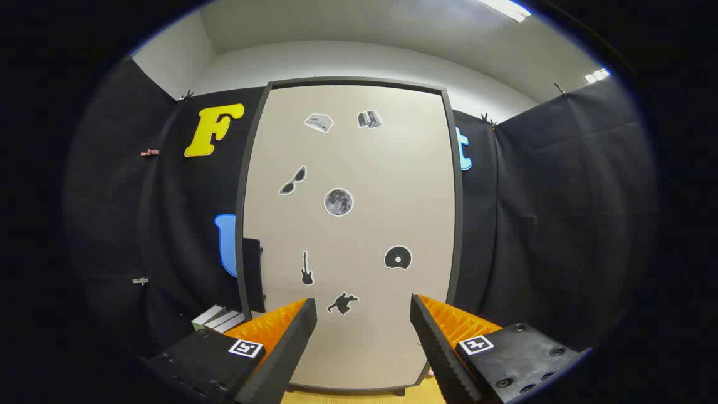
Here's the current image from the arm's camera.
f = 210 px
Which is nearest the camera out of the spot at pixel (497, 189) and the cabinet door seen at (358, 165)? the cabinet door seen at (358, 165)
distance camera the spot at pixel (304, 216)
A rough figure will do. ~30 centimetres
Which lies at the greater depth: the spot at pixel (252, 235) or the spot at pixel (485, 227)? the spot at pixel (485, 227)
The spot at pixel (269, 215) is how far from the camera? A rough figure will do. ~30 centimetres
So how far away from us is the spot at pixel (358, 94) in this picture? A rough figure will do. ~33 centimetres
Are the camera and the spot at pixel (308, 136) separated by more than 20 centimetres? yep
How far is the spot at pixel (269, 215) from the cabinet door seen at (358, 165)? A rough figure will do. ~16 centimetres
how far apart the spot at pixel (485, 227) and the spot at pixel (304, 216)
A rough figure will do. ~97 centimetres
